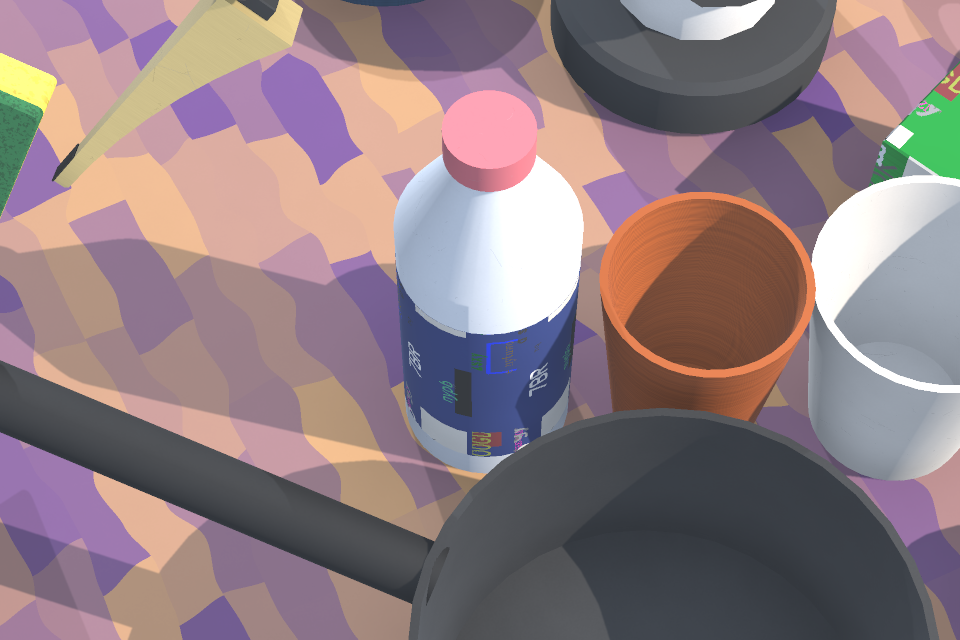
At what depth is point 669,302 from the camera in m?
0.751

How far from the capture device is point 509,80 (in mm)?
858

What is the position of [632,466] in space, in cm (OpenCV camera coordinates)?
(5.4, 5.2, 70.3)

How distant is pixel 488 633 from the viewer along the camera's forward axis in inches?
28.72

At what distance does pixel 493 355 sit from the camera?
2.240ft

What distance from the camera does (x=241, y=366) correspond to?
78.9cm

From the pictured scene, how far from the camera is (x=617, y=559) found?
2.441 ft

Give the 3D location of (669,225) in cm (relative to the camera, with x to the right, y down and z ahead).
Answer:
(6.8, -3.4, 71.2)

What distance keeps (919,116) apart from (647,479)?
0.592 ft

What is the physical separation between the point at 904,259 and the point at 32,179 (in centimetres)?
36.0

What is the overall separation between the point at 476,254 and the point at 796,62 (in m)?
0.240

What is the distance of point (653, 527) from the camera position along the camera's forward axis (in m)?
0.747

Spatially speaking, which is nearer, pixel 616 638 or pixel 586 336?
pixel 616 638

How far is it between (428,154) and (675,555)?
20.8 centimetres

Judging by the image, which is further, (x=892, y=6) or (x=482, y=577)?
(x=892, y=6)

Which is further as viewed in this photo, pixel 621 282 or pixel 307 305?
pixel 307 305

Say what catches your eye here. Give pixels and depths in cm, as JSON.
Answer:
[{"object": "cup", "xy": [702, 304], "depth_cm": 75.3}]

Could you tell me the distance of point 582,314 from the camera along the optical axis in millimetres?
801
